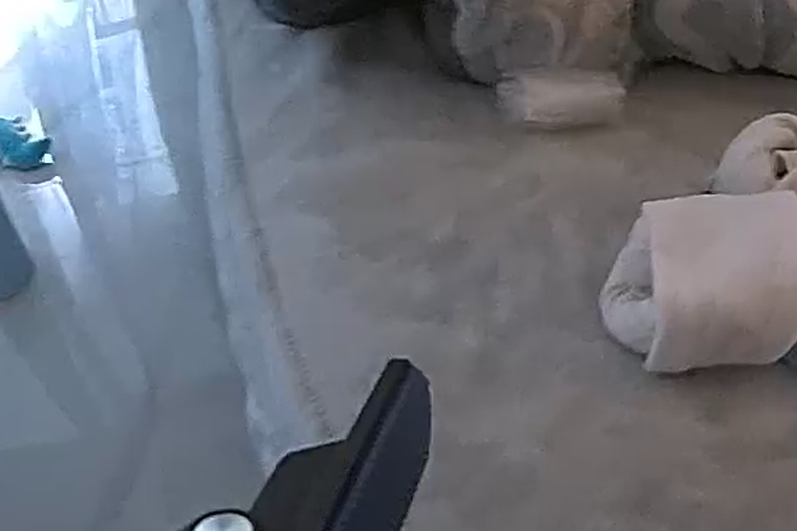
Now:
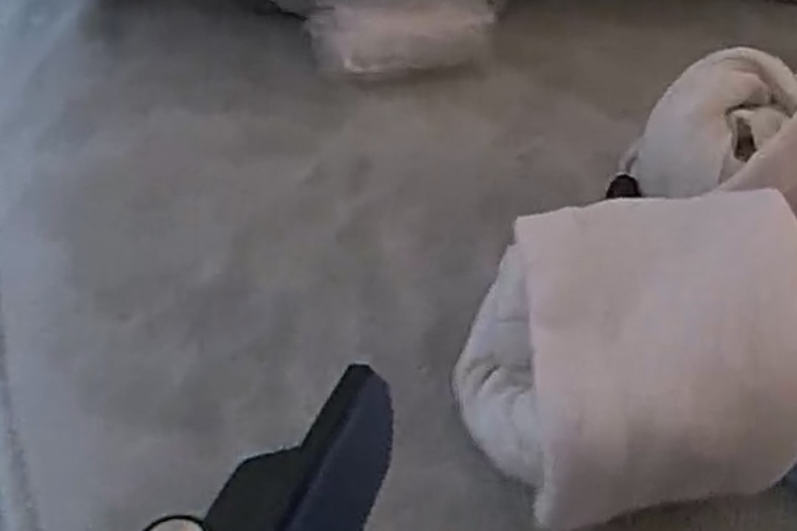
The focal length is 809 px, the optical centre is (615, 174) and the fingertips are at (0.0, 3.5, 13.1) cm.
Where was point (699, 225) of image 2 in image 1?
[748, 208]
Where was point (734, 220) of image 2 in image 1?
[768, 205]
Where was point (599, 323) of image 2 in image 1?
[688, 256]
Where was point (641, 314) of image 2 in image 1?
[712, 252]
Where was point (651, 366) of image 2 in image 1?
[715, 274]
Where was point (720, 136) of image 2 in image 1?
[765, 165]
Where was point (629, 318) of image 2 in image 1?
[705, 254]
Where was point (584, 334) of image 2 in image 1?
[680, 261]
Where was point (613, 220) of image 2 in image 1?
[700, 204]
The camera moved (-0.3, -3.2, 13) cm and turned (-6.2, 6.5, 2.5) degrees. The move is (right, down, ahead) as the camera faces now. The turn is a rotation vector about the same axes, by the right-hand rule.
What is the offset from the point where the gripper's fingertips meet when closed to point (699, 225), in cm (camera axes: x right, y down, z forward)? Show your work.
Same point in image 1: (748, 208)
Lens distortion: small
Without the rotation = (748, 208) rotated by (6.2, -6.5, -2.5) degrees = (655, 117)
Disparity in y = 117 - 225 = -108 px
Pixels from centre = 117 - 174 = -57 px
Depth = (focal length * move down - pixels from centre * move ahead) / disparity = (809 * (-3.2) - (-57) * 13) / (-108) = (-2588.8 - (-741)) / (-108) = -1847.8 / (-108) = 17.1 cm
Right of the camera = (x - centre x) * depth / focal length = (699 - 615) * 17.1 / 809 = 1.8 cm
Down from the camera = (y - centre y) * depth / focal length = (225 - 174) * 17.1 / 809 = 1.1 cm
From the fingertips = (right, down, depth) - fingertips = (1.8, 1.1, 17.1) - (0.0, 3.5, 13.1) = (1.8, -2.4, 4.0) cm
Between the fingers? no
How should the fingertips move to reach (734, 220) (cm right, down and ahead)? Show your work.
Same point in image 1: (768, 205)
Lens distortion: small
Without the rotation = (768, 205) rotated by (6.2, -6.5, -2.5) degrees = (674, 113)
Disparity in y = 113 - 220 = -107 px
Pixels from centre = 113 - 174 = -61 px
Depth = (focal length * move down - pixels from centre * move ahead) / disparity = (809 * (-3.2) - (-61) * 13) / (-107) = (-2588.8 - (-793)) / (-107) = -1795.8 / (-107) = 16.8 cm
Right of the camera = (x - centre x) * depth / focal length = (734 - 615) * 16.8 / 809 = 2.5 cm
Down from the camera = (y - centre y) * depth / focal length = (220 - 174) * 16.8 / 809 = 1.0 cm
From the fingertips = (right, down, depth) - fingertips = (2.5, 1.0, 16.8) - (0.0, 3.5, 13.1) = (2.5, -2.5, 3.7) cm
Between the fingers? no
